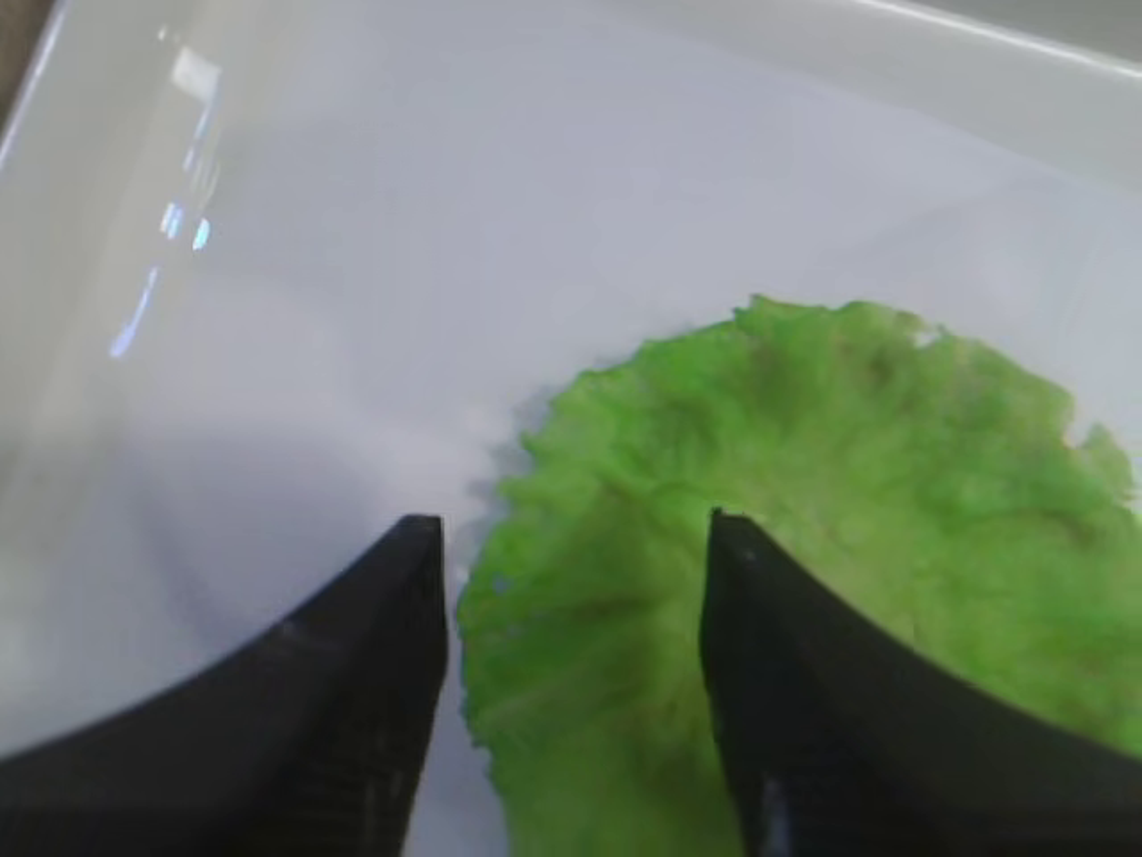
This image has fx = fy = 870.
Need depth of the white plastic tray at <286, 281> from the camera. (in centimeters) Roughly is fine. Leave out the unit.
19
